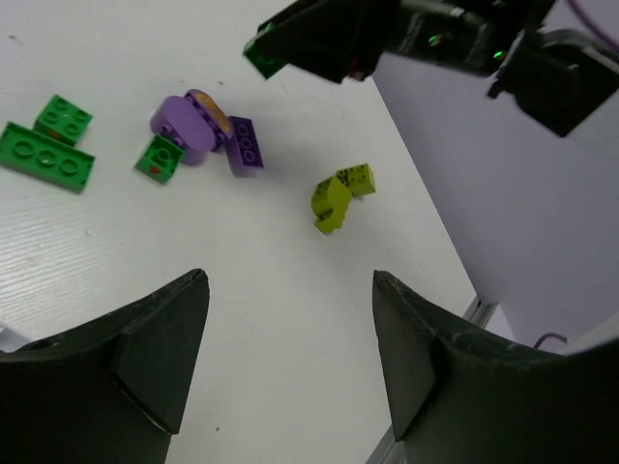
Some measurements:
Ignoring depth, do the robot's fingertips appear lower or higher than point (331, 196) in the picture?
lower
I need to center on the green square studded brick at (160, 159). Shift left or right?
left
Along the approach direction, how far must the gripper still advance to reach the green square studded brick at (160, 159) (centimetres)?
19.7 centimetres
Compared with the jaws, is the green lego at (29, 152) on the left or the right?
left
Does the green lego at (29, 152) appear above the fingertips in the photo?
yes
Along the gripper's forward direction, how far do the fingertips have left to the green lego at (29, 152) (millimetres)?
153 millimetres
